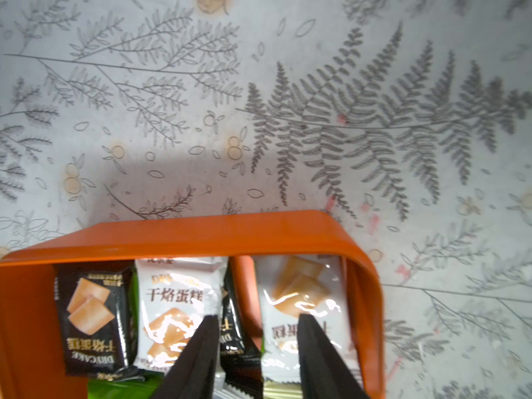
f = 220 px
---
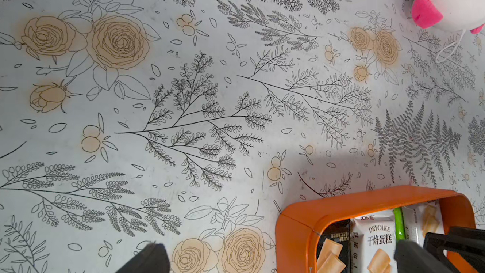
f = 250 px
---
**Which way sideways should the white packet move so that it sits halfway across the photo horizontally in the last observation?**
left

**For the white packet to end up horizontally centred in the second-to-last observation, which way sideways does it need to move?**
right

